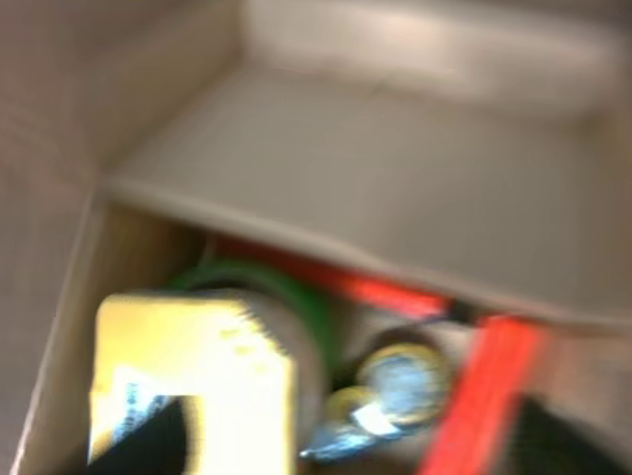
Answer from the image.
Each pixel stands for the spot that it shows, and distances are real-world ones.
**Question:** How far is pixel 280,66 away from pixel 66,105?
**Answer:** 14.2 centimetres

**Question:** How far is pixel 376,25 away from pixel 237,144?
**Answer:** 10.2 centimetres

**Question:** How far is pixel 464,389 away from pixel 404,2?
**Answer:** 21.0 centimetres

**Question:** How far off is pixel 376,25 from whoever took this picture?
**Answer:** 26.0 centimetres

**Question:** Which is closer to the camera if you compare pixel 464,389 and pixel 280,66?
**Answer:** pixel 464,389

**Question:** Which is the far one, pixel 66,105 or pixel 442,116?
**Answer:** pixel 66,105

